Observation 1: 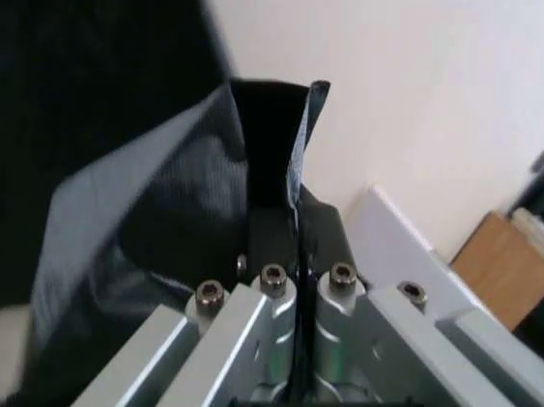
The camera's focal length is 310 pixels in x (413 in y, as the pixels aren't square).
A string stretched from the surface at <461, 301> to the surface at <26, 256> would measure 64 cm.
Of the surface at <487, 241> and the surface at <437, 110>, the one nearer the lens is the surface at <437, 110>.
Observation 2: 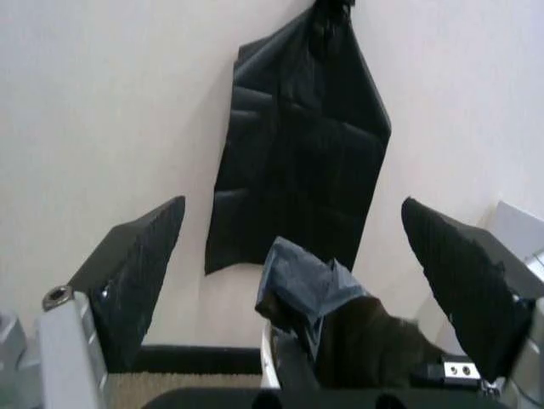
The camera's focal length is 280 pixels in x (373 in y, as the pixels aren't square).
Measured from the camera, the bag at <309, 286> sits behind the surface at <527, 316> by 26 cm.
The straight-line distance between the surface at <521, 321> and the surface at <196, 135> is 43 cm.
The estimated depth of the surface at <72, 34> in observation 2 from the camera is 37 cm.
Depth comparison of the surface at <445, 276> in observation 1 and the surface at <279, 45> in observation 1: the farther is the surface at <445, 276> in observation 1.
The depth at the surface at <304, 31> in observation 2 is 42 cm.
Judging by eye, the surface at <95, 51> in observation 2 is 38 cm from the camera.
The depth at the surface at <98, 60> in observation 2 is 38 cm.
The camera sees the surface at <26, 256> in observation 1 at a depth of 31 cm.
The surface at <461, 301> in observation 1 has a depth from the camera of 57 cm.
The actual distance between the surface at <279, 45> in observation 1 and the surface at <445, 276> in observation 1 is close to 44 cm.
